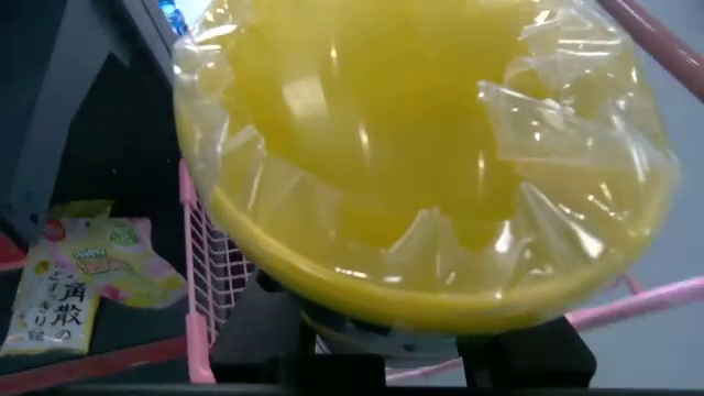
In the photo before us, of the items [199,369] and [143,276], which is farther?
[143,276]

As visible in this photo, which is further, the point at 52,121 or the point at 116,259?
the point at 116,259

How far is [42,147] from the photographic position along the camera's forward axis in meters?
0.267

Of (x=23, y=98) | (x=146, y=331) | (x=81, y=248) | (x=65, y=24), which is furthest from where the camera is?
(x=146, y=331)

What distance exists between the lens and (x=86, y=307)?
1.947 ft

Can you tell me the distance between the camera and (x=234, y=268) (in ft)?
1.692

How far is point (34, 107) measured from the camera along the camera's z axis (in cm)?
27.3

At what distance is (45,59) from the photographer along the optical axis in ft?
0.983

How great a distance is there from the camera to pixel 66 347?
1.875ft

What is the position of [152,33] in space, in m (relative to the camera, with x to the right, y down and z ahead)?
(-0.253, -0.220, 0.466)

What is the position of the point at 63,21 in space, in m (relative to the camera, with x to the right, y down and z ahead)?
(-0.256, -0.164, 0.325)

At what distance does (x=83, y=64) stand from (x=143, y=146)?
0.939ft

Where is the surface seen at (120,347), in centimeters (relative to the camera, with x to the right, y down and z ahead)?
(-36.6, 23.3, 58.4)

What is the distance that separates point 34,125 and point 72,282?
45.5cm

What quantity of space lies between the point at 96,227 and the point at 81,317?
20.7 cm

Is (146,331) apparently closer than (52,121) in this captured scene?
No

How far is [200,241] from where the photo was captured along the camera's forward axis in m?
0.489

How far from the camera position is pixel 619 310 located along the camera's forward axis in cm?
34.3

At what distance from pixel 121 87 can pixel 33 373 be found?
1.539ft

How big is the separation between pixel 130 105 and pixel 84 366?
427 millimetres

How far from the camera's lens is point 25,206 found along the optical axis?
24.4 cm

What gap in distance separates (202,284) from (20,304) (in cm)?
38.6

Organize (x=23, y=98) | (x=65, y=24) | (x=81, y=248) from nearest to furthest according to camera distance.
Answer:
(x=23, y=98) → (x=65, y=24) → (x=81, y=248)
